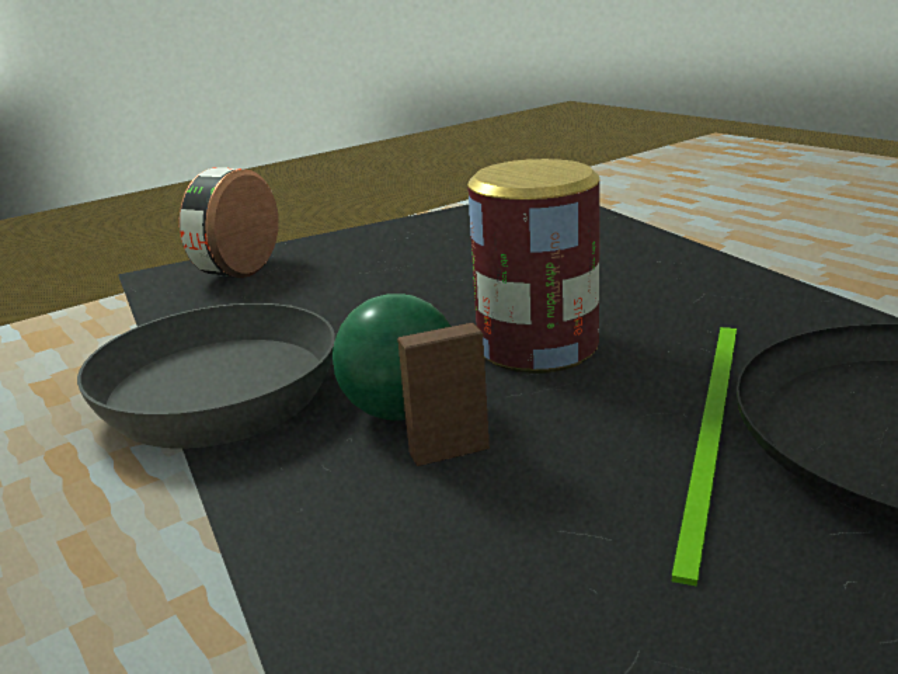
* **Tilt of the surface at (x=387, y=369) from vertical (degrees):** 14
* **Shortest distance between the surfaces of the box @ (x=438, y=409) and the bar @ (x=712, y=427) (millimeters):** 97
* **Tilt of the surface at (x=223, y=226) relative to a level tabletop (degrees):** 90
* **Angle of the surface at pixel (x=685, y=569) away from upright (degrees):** 89
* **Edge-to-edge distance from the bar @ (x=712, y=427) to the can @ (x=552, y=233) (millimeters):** 67
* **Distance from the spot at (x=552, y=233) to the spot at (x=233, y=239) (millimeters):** 296
